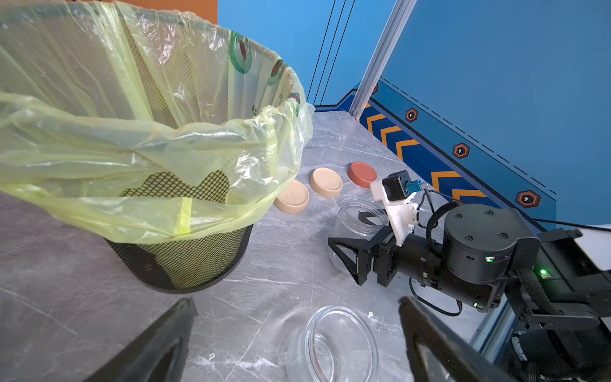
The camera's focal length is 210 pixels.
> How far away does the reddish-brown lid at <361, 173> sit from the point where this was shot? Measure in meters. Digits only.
0.587
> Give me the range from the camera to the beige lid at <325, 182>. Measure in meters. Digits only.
0.519
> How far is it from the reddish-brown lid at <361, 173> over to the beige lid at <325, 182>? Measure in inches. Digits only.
5.1
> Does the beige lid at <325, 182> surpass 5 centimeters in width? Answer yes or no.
yes
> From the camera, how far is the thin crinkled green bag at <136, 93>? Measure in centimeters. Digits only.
25.0
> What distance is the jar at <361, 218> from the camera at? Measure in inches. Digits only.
17.1
